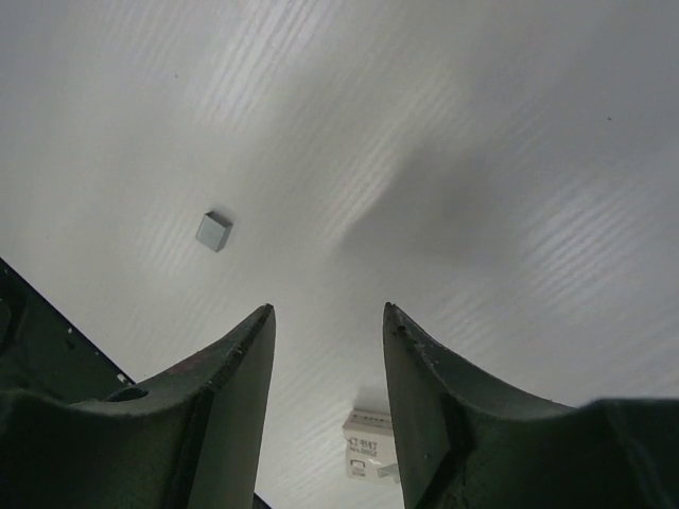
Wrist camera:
**Which is farther from the spot the photo was taken from, point (x=250, y=276) or point (x=341, y=156)? Answer in a sentence.**
Point (x=250, y=276) is the farther one.

**Need to know the nearer one: point (x=427, y=198) or point (x=132, y=373). Answer in a sentence.**
Pretty sure it's point (x=427, y=198).

**How far away from the viewer does point (x=216, y=137) sit? In cm, please. Tell me briefly.**
About 18.1 centimetres from the camera.

**What distance is point (x=90, y=388) from the camera at? In cm, please. Tell me briefly.**
About 27.3 centimetres from the camera.

**Give the depth of point (x=539, y=215) relative to the camera. In cm, please. Tell me briefly.**
14.9 centimetres or so.

**How far apart, point to point, are point (x=250, y=276) and point (x=539, y=215)? In cm, please. Tell me briefly.**
12.8 centimetres

